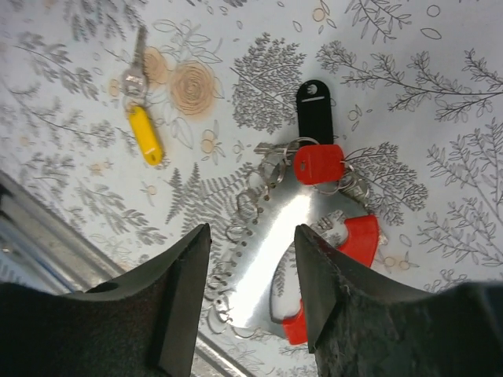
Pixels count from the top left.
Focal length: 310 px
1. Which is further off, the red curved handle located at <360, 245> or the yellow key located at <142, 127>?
The yellow key.
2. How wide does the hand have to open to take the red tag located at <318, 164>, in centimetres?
About 2.2 centimetres.
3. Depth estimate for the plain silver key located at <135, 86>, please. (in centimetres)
About 24.3 centimetres.
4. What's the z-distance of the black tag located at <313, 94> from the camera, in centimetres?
About 19.5 centimetres.
